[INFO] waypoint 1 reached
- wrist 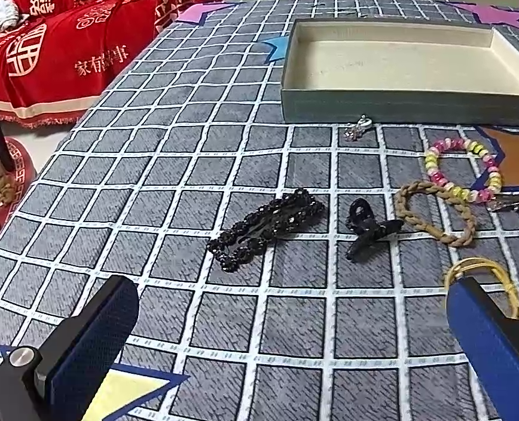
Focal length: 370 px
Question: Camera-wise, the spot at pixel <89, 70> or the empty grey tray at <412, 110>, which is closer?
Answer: The empty grey tray at <412, 110>.

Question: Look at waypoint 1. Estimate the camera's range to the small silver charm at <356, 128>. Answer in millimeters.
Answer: 312 mm.

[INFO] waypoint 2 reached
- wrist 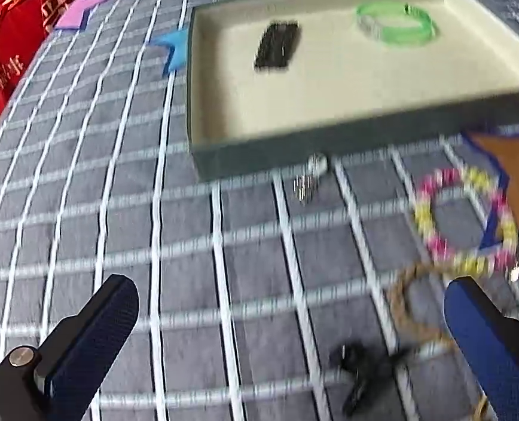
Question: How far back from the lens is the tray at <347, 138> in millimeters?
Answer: 221 mm.

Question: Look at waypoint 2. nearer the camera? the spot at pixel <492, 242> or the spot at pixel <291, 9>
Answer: The spot at pixel <492, 242>.

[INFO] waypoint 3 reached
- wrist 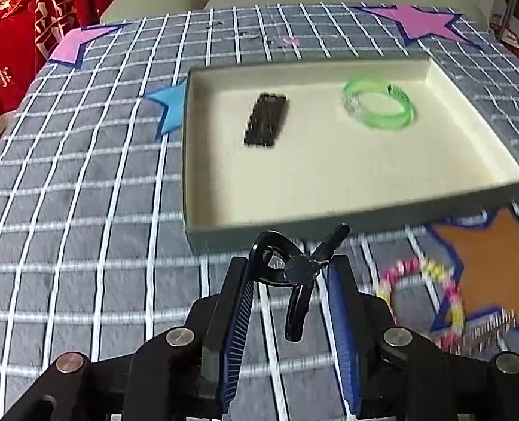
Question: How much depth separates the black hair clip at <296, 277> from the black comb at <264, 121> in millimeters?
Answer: 225 mm.

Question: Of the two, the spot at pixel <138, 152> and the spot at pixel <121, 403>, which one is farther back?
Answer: The spot at pixel <138, 152>.

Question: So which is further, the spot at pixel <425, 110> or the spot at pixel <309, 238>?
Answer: The spot at pixel <425, 110>.

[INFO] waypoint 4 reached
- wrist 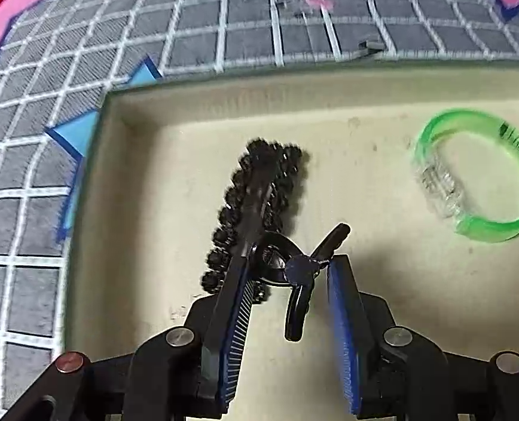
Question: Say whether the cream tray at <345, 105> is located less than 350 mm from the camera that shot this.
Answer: Yep.

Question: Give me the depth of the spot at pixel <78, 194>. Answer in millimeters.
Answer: 152 mm.

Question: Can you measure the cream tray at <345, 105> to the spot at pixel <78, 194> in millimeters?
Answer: 148 mm.

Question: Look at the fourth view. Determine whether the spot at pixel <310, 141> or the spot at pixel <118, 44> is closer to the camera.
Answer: The spot at pixel <310, 141>.

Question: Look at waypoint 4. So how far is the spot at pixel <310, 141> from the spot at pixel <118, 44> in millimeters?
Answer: 179 mm.

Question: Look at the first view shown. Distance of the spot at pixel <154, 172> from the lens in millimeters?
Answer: 309 mm.

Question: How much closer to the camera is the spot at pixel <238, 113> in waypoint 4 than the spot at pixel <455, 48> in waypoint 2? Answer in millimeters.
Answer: 89 mm.

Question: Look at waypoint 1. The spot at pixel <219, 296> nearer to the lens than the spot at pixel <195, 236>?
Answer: Yep.

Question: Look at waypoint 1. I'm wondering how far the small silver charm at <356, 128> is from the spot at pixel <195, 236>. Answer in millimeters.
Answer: 167 mm.

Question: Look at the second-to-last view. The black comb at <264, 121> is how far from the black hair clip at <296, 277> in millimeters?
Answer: 251 mm.

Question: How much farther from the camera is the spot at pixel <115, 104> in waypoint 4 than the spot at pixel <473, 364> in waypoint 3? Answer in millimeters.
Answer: 112 mm.

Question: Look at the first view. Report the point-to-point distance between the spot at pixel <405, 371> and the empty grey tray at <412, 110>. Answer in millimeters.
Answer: 229 mm.

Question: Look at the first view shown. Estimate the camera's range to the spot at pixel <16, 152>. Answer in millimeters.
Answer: 771 mm.

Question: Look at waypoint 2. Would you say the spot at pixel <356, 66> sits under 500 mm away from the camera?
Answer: Yep.

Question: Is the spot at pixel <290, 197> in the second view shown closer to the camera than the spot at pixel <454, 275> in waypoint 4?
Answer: Nope.

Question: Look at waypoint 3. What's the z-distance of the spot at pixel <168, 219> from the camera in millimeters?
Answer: 291 mm.

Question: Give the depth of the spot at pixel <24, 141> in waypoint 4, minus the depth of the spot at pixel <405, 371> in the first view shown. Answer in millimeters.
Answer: 47 mm.

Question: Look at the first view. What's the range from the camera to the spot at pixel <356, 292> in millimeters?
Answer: 208 mm.

